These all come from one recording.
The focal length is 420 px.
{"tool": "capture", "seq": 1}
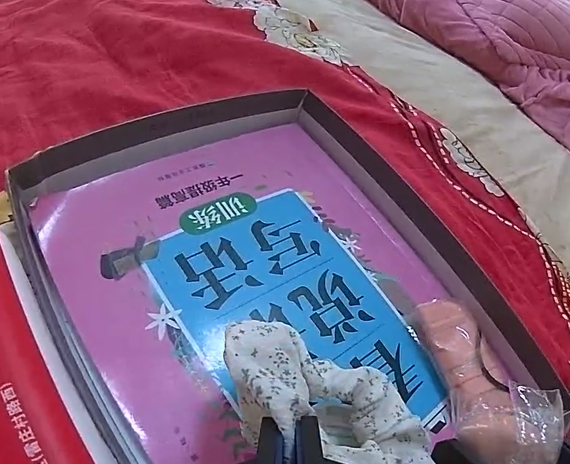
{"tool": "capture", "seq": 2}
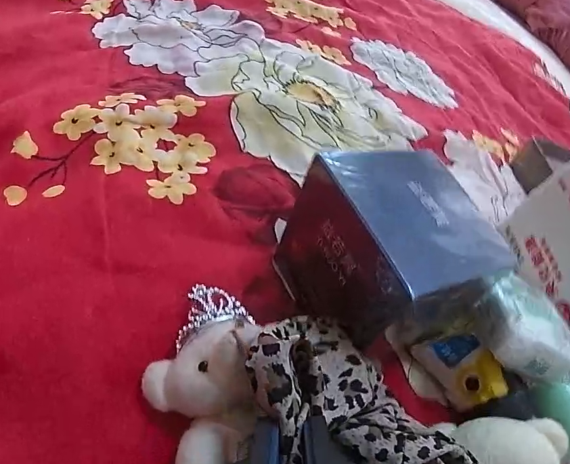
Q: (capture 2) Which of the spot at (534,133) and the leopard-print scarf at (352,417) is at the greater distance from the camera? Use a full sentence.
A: Measured from the camera, the farther of the spot at (534,133) and the leopard-print scarf at (352,417) is the spot at (534,133).
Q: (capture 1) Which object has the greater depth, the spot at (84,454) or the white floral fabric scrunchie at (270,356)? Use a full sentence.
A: Of the spot at (84,454) and the white floral fabric scrunchie at (270,356), the more remote from the camera is the white floral fabric scrunchie at (270,356).
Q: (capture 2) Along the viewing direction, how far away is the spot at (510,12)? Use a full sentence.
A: The image puts the spot at (510,12) at a depth of 91.8 centimetres.
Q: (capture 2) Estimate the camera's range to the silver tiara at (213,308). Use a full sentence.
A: The camera is separated from the silver tiara at (213,308) by 15.5 centimetres.
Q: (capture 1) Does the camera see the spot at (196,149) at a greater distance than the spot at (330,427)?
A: Yes.
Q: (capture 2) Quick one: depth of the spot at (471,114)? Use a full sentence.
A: The range from the camera to the spot at (471,114) is 36.9 centimetres.
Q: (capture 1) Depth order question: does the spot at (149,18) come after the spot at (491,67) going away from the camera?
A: No.
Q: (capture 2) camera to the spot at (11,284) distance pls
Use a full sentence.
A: The estimated depth of the spot at (11,284) from the camera is 14.7 centimetres.
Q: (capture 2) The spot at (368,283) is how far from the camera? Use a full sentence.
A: The range from the camera to the spot at (368,283) is 15.1 centimetres.
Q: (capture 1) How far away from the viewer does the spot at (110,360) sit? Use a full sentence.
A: The distance between the lens and the spot at (110,360) is 17.8 centimetres.
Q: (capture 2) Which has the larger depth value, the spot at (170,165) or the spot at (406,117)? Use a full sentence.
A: Of the spot at (170,165) and the spot at (406,117), the one farther from the camera is the spot at (406,117).
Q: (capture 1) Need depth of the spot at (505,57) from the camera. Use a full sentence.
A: Measured from the camera, the spot at (505,57) is 54.1 centimetres away.
